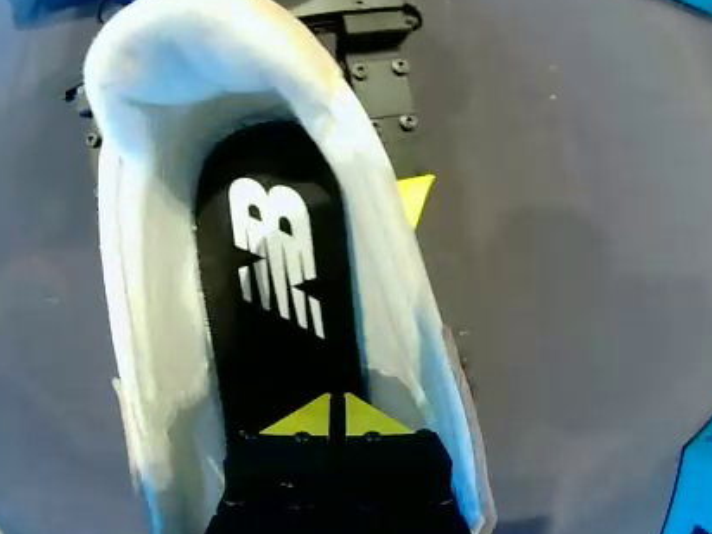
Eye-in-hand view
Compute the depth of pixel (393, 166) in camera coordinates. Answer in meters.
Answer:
Pixel (393, 166) sits about 0.114 meters away.
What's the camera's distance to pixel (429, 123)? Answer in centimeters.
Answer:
About 16.8 centimeters.
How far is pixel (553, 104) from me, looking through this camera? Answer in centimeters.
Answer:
The depth is 17.3 centimeters.
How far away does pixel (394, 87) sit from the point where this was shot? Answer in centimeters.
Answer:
The camera is 11.2 centimeters from pixel (394, 87).
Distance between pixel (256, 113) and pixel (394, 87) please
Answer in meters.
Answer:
Estimated: 0.047 meters.
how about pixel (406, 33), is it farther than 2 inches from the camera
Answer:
yes
